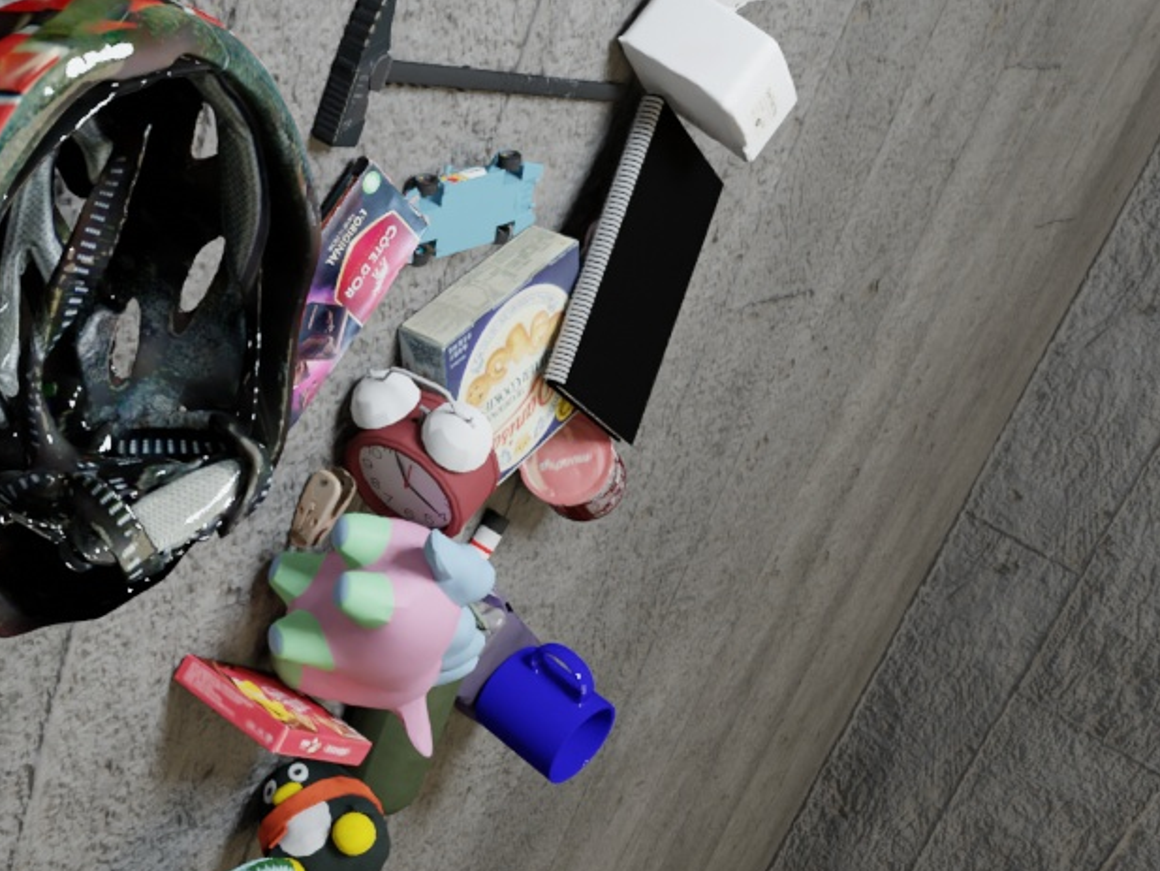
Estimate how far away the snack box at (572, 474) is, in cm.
132.6
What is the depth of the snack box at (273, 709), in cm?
113.2
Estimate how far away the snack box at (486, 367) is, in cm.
115.9
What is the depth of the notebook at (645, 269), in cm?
120.7
